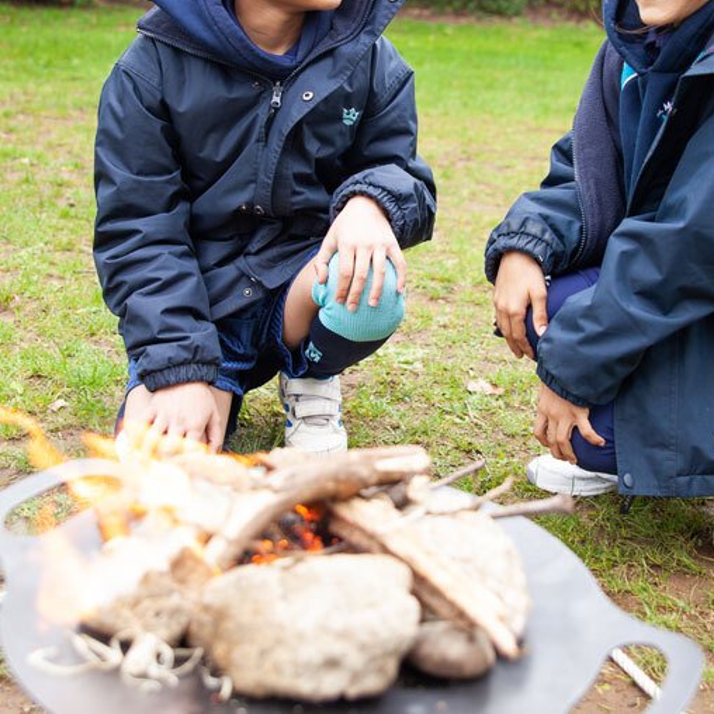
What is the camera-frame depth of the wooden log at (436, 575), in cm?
155.7
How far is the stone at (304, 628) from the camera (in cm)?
141.0
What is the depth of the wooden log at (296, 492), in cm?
164.5
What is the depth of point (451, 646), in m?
1.467
